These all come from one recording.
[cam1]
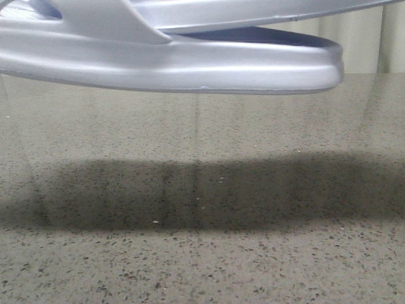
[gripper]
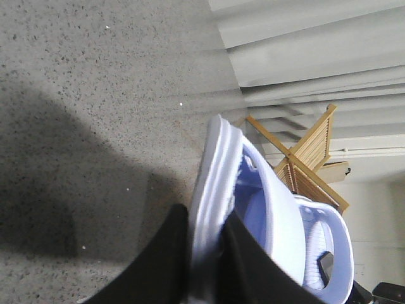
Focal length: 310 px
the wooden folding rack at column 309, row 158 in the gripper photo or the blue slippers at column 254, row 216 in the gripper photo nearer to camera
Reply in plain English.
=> Of the wooden folding rack at column 309, row 158 in the gripper photo and the blue slippers at column 254, row 216 in the gripper photo, the shallower in depth is the blue slippers.
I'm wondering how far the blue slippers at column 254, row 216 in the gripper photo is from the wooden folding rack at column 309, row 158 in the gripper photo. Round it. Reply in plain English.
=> The direct distance between the wooden folding rack at column 309, row 158 in the gripper photo and the blue slippers at column 254, row 216 in the gripper photo works out to 102 centimetres.
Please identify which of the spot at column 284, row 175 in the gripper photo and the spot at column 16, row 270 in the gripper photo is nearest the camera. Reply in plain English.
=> Looking at the spot at column 284, row 175 in the gripper photo and the spot at column 16, row 270 in the gripper photo, what sits nearer the lens is the spot at column 16, row 270 in the gripper photo.
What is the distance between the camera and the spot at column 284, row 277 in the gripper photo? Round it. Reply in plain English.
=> The z-distance from the camera to the spot at column 284, row 277 in the gripper photo is 7 centimetres.
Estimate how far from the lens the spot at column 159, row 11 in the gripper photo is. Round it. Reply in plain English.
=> The range from the camera to the spot at column 159, row 11 in the gripper photo is 42 centimetres.
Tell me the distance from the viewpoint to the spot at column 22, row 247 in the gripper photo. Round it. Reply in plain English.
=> From where the picture was taken, the spot at column 22, row 247 in the gripper photo is about 20 centimetres away.
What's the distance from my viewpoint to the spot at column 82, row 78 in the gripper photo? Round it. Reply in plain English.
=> The spot at column 82, row 78 in the gripper photo lies at roughly 26 centimetres from the camera.
